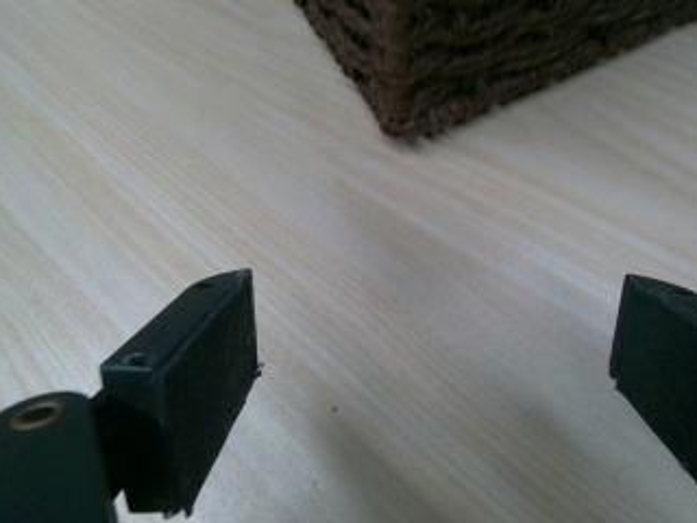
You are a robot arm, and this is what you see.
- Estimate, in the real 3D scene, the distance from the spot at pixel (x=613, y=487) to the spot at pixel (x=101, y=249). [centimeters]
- 15.9 centimeters
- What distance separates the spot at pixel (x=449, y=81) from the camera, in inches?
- 5.7 inches
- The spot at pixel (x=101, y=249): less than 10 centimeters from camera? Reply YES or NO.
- NO
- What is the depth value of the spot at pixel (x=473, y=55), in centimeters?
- 14.1 centimeters
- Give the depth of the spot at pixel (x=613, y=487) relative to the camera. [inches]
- 4.1 inches
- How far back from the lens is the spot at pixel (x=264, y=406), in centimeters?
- 12.6 centimeters
